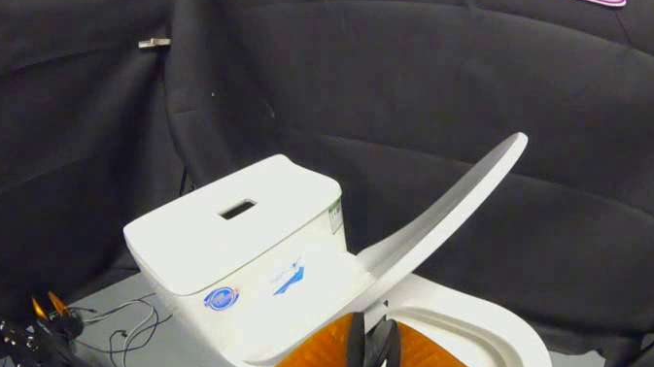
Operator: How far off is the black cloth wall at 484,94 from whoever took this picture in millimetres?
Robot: 557
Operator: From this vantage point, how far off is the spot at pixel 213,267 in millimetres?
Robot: 389
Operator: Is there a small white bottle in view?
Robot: no
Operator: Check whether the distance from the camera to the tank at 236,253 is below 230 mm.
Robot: no
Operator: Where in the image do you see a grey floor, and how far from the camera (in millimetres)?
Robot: 189,362, 812 mm
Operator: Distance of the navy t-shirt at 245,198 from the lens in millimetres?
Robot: not in this picture
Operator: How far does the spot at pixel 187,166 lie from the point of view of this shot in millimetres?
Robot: 1188
